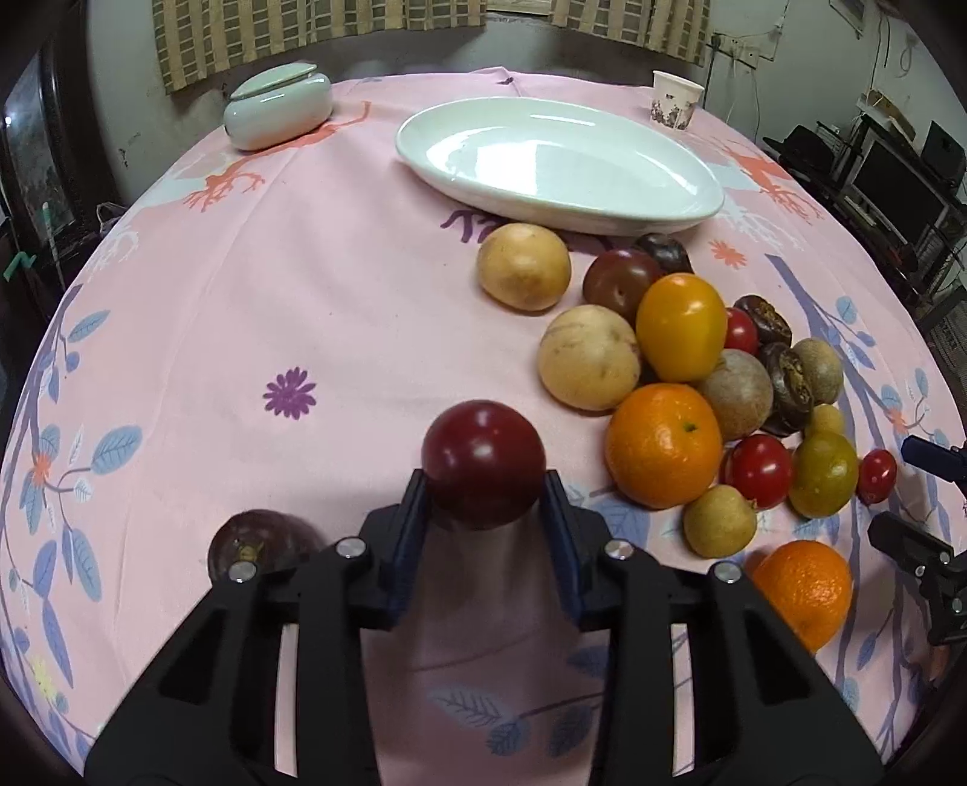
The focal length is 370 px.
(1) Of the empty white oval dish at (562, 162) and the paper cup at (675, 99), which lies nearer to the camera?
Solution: The empty white oval dish.
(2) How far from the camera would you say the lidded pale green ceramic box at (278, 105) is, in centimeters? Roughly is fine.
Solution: 27 centimeters.
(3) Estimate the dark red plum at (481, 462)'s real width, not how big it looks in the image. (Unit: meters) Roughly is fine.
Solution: 0.04 meters.
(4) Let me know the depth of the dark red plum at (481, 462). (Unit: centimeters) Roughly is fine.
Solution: 10 centimeters.
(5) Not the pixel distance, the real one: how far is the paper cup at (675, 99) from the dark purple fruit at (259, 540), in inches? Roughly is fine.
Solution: 23 inches.
